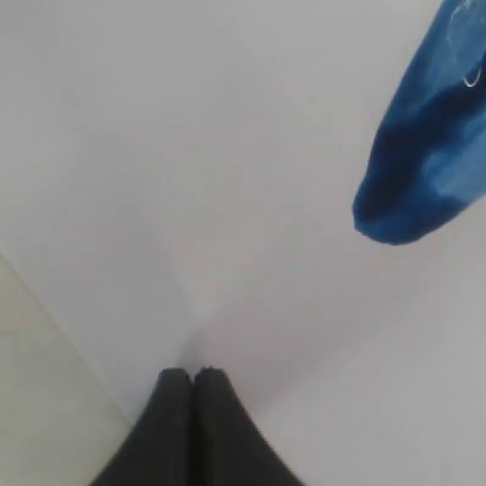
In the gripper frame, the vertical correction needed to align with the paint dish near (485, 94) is 5.6 cm up.
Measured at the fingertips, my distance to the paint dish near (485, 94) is 10.6 cm.
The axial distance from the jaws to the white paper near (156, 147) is 2.0 cm.
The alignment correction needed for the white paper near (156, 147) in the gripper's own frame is 0.7 cm left and 5.0 cm up.
